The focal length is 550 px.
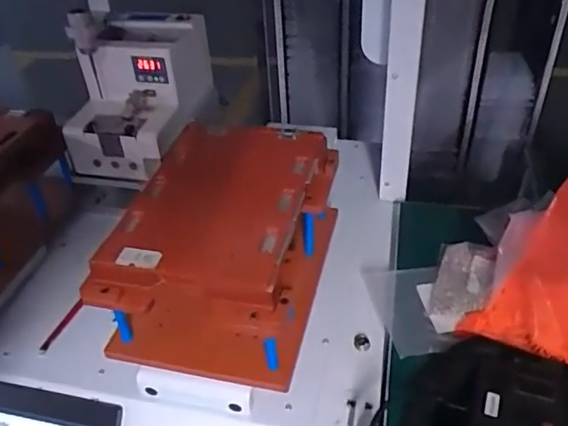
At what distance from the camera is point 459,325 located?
591 millimetres

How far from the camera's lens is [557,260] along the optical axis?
0.56 metres

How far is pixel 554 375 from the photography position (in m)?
0.50

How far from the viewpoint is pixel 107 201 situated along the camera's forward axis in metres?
0.77

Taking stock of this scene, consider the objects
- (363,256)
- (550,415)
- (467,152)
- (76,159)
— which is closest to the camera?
(550,415)

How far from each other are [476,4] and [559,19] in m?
0.20

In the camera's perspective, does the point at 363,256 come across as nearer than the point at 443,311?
No

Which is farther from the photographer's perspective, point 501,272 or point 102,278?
point 501,272

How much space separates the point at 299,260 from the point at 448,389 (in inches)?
7.55

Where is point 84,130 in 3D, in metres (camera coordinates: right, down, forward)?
(-0.238, -0.098, 0.659)

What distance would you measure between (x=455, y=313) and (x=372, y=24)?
0.37 meters

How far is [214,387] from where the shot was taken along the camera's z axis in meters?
0.55

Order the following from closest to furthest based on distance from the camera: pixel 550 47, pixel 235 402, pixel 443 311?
pixel 235 402, pixel 443 311, pixel 550 47

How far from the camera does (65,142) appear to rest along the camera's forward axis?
2.208ft

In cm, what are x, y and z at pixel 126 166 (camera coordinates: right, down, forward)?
(-19.4, -5.7, 67.8)

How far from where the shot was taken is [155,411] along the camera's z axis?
55.9cm

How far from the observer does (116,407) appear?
1.856 feet

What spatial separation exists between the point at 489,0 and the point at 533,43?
0.20m

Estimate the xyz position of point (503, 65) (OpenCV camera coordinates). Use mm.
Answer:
(542, -364, 1364)

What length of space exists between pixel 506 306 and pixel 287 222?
250 mm

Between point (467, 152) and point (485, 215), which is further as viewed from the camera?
point (467, 152)

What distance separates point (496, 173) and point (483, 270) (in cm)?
99.9

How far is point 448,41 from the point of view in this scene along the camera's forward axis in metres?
1.27
